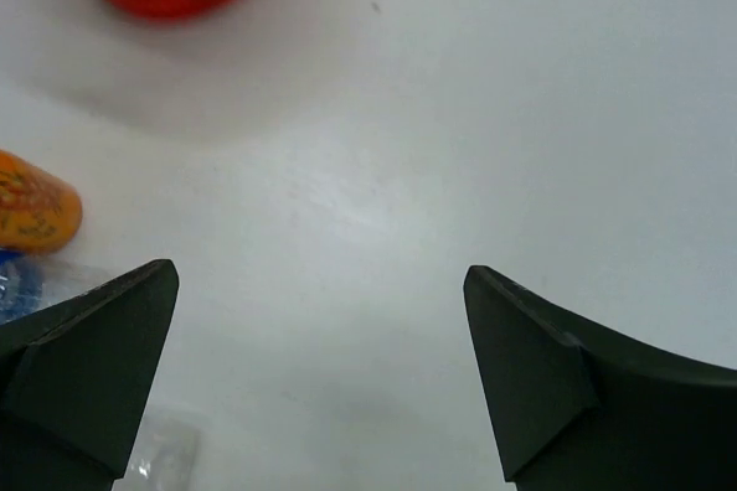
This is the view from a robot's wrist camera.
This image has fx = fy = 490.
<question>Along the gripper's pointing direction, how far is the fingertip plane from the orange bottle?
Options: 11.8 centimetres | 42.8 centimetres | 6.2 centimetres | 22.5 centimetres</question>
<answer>11.8 centimetres</answer>
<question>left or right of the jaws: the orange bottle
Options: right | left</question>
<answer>left</answer>
